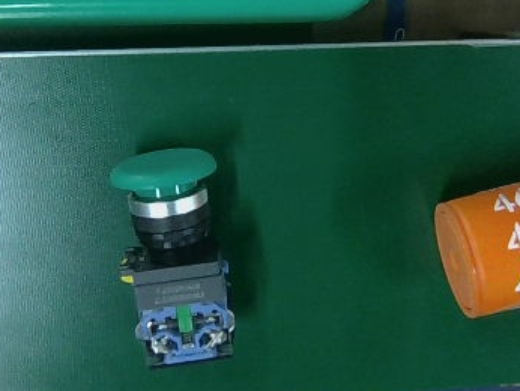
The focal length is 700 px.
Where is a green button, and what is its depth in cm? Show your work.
Location: (170, 172)
Edges: (112, 182), (215, 165)
Size in pixels = sqrt((215 - 112)^2 + (182 - 165)^2) = 104 px
Actual size: about 3.9 cm
Distance from the camera = focal length * actual size / size in pixels = 700 * 3.9 / 104 = 26.2 cm
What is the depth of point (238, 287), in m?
0.286
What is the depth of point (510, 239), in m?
0.254
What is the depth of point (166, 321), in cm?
26.0
